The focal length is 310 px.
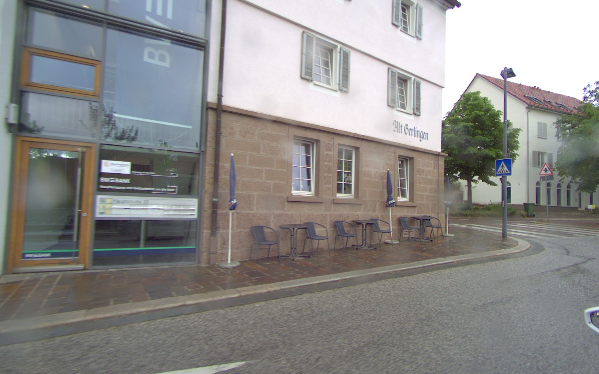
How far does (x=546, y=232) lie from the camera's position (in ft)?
40.4

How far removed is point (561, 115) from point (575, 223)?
17.4 meters

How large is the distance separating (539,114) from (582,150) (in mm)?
20026

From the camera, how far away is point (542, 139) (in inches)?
1300

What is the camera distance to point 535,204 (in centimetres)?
3227

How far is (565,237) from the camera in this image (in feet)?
35.8

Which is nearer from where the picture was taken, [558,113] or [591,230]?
[591,230]

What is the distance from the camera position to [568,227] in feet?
46.1

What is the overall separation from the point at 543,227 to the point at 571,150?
7.25m

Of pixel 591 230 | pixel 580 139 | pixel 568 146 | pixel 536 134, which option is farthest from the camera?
pixel 536 134

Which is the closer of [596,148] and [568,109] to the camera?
[596,148]

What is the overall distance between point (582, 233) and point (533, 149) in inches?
979

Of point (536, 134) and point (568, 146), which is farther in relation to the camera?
point (536, 134)

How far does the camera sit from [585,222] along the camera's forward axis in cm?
1616

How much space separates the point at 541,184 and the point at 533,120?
6.66 meters

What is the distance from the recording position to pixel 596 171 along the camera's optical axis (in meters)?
16.6

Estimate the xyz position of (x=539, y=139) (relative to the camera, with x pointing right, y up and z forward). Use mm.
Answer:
(25392, 5095, 32820)

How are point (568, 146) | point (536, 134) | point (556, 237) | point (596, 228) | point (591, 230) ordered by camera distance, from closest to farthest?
point (556, 237)
point (591, 230)
point (596, 228)
point (568, 146)
point (536, 134)

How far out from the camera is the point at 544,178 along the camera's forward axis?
33.0 meters

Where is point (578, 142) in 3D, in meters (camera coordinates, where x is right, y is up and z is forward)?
(15.40, 2.50, 17.09)

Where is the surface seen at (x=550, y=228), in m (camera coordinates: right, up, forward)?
(11.18, -1.68, 13.81)

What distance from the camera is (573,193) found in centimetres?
3488

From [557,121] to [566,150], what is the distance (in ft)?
38.7
